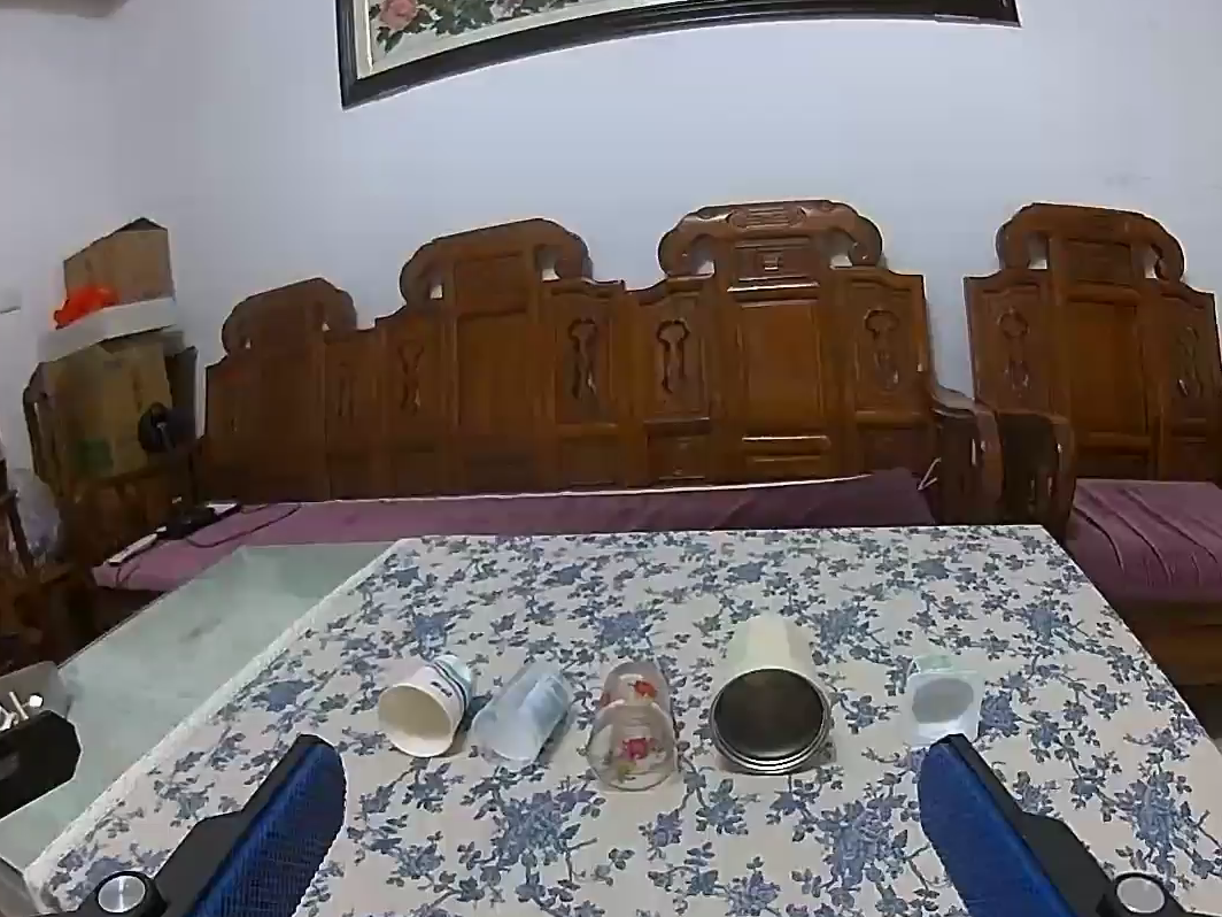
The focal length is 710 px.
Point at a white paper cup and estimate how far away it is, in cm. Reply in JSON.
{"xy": [422, 708], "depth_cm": 56.4}
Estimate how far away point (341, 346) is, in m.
1.834
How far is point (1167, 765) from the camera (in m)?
0.422
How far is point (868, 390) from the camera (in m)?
1.525
